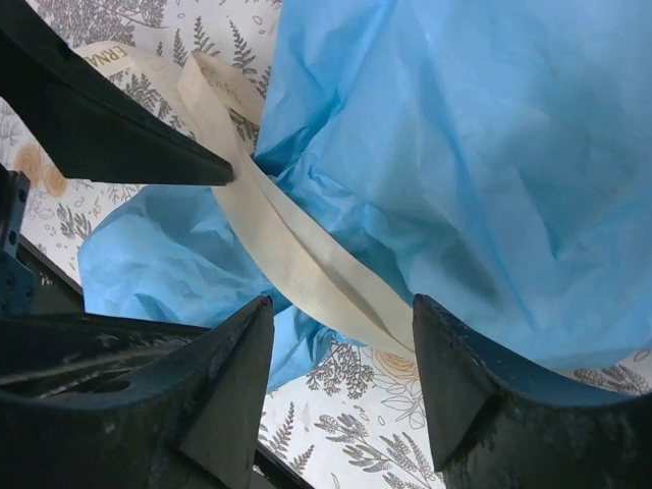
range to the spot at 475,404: 3.0 inches
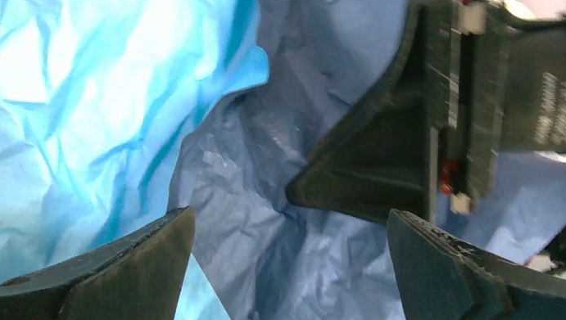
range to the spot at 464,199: 6.0 inches
